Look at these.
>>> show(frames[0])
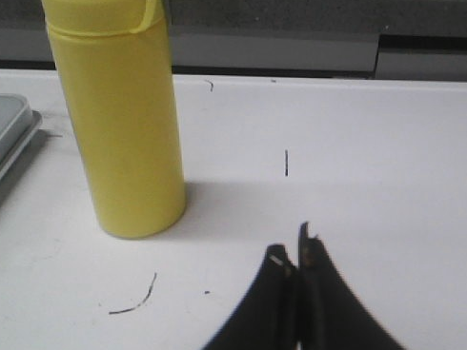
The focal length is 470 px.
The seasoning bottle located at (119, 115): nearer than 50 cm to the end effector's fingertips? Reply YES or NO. YES.
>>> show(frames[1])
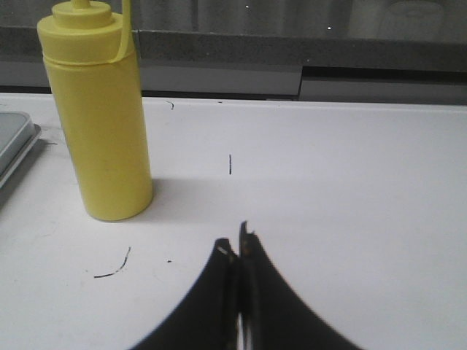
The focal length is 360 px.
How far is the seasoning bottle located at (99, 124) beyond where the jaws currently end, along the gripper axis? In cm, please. 15.6
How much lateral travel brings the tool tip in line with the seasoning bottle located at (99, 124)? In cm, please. left by 10.0
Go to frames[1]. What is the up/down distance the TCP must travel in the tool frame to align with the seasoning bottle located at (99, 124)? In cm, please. up by 0.8
